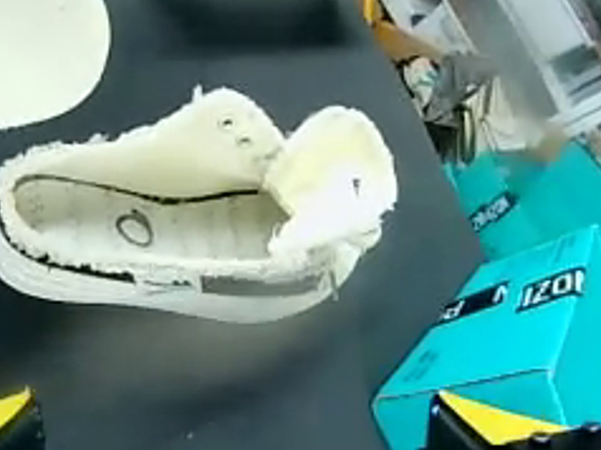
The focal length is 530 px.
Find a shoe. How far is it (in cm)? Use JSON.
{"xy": [188, 211], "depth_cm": 34.8}
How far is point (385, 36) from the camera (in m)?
2.12
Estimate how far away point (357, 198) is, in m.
0.28
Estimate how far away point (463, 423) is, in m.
0.09
